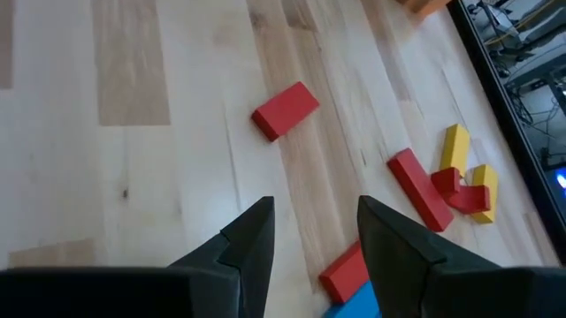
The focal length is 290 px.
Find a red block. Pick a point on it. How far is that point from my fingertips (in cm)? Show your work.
Where the fingertips would meet: at (315, 210), depth ≈ 10.9 cm
Red block: at (281, 113), depth ≈ 24.7 cm
Forward = object depth - fingertip depth = 24.7 - 10.9 = 13.8 cm
Right of the fingertips ≈ -1.5 cm
Down from the fingertips ≈ -5.9 cm
Straight-line distance = sqrt(forward^2 + right^2 + down^2) = sqrt(13.8^2 + (-1.5)^2 + (-5.9)^2) = 15.1 cm
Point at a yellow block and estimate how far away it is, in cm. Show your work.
Pixel: (456, 141)
Edge pixels: (444, 147), (466, 151)
Size in pixels = sqrt((466 - 444)^2 + (151 - 147)^2) = 22 px
Physical size ≈ 2.9 cm
Distance from the camera = focal length * physical size / size in pixels = 290 * 2.9 / 22 = 38.2 cm
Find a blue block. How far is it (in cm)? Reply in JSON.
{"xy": [358, 303], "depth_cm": 22.1}
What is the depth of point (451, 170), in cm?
31.3
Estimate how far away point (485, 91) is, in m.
0.474
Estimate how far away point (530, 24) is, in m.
2.909
